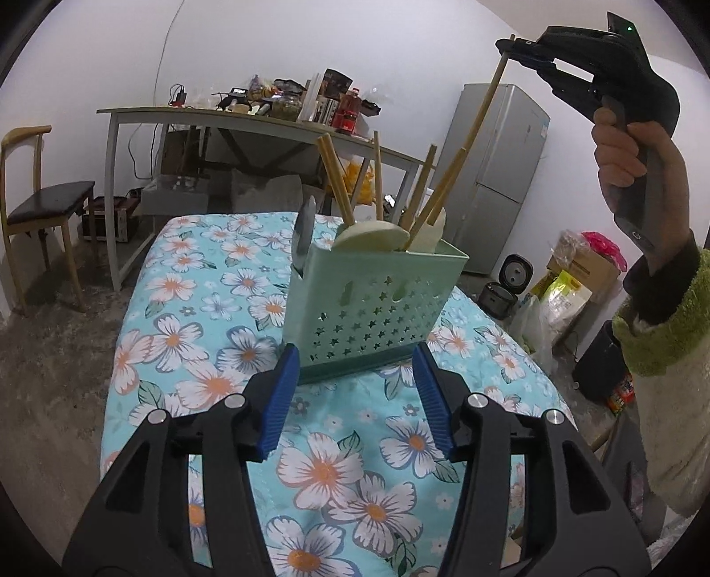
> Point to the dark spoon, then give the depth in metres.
column 304, row 234, 0.21 metres
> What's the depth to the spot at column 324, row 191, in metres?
1.44 metres
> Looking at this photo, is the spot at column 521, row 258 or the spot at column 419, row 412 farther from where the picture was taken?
the spot at column 521, row 258
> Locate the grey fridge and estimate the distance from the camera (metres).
column 502, row 176, 1.78 metres
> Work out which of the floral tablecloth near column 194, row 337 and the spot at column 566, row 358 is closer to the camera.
the floral tablecloth near column 194, row 337
